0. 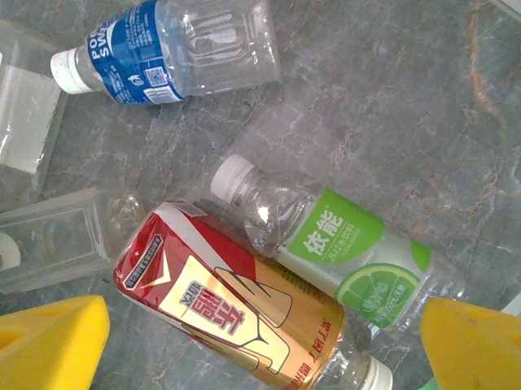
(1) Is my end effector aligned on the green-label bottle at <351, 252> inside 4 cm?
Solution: no
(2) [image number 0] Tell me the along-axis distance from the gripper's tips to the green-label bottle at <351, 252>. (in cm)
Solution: 8.0
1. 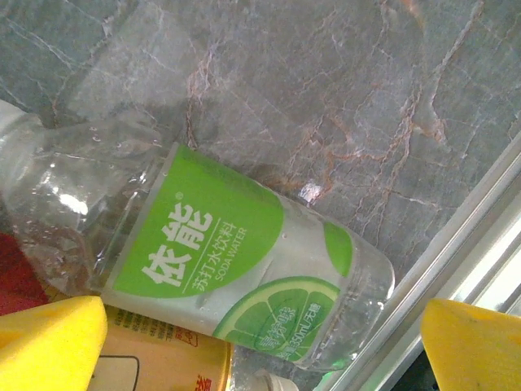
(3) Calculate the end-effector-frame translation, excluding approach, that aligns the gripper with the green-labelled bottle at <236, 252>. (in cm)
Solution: left: 0.9, then up: 1.1
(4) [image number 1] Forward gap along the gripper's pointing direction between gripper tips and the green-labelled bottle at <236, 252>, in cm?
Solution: 1.5
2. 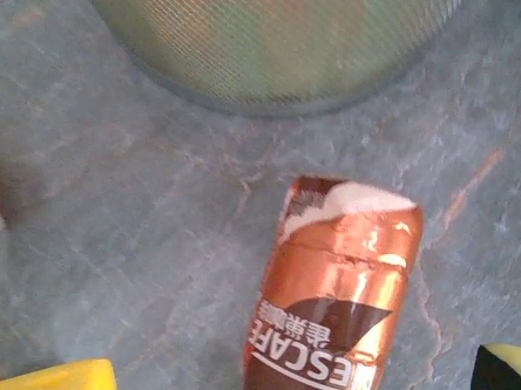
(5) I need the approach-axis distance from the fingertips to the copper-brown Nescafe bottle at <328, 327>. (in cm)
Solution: 5.7
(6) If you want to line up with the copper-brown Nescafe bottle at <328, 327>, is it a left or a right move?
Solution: right
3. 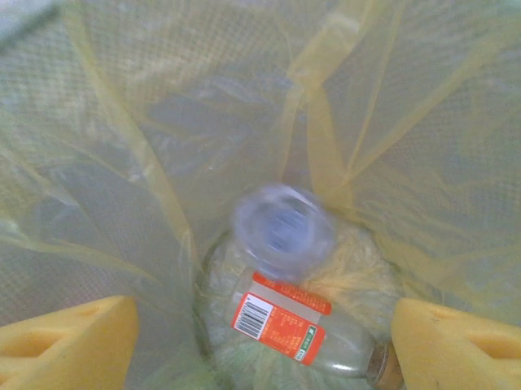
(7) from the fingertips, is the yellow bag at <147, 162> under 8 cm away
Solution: no
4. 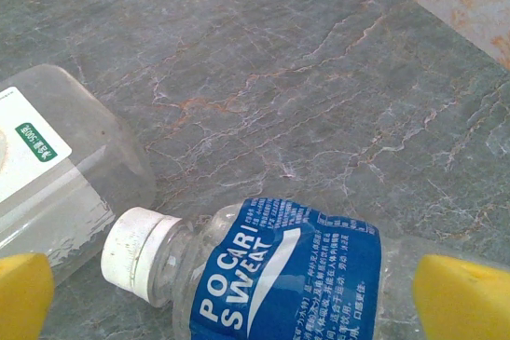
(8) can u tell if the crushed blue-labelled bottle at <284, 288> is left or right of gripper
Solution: right
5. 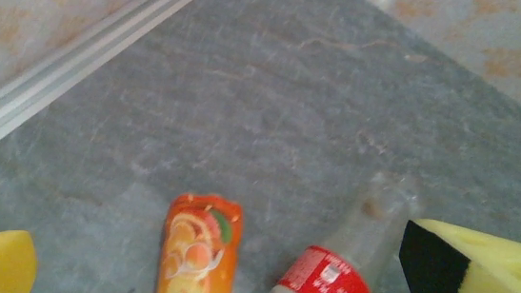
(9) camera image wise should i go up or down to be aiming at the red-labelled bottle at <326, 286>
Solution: down
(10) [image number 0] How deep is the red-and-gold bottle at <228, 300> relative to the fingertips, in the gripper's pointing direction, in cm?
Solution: 6.9
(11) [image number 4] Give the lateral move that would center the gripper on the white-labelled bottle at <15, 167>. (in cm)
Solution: left: 8.5
